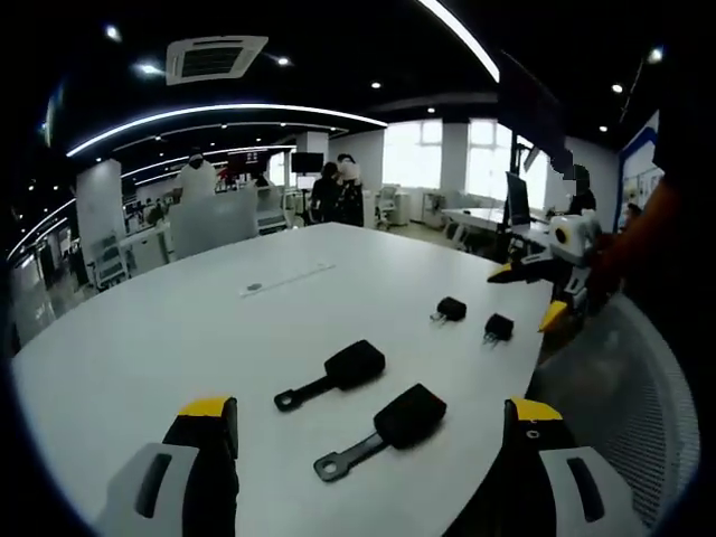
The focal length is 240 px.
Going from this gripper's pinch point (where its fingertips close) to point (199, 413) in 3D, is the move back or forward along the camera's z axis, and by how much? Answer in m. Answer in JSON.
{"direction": "back", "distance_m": 0.048}

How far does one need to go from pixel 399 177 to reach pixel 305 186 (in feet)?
8.49

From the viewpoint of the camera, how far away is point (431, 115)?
4223 mm

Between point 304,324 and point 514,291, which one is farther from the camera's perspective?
point 514,291

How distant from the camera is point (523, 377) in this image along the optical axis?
293 millimetres

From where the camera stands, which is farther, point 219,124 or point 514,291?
point 219,124

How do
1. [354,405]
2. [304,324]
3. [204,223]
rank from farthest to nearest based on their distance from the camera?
1. [204,223]
2. [304,324]
3. [354,405]

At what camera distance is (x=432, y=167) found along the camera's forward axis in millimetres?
4732

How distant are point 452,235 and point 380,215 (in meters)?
2.84

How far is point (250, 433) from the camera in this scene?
21.3cm

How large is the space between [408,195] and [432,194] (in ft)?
1.98

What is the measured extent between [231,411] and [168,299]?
63.0 centimetres

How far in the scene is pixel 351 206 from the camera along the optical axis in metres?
3.32

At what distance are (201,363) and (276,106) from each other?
17.631 feet

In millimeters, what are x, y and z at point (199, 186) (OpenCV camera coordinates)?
(-1667, -984, 1726)

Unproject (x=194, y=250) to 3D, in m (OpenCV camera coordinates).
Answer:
(-0.819, -0.171, 0.874)

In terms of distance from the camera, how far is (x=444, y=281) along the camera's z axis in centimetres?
61.4

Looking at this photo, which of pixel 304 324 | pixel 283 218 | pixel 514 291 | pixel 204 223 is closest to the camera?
pixel 304 324

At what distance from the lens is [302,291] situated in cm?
54.6

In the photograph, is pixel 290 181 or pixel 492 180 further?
pixel 290 181

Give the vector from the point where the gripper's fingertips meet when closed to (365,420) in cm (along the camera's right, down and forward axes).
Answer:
(-0.9, 10.0, 13.4)

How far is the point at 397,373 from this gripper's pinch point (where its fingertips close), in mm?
219

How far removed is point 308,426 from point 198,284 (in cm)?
56.9

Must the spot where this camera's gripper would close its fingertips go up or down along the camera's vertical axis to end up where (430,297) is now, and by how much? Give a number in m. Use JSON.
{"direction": "up", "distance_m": 0.035}

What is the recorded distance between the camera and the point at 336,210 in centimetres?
321.0

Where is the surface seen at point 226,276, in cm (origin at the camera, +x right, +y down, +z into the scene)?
(-43.0, -2.9, 61.9)

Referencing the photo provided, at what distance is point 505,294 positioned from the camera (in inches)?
21.40
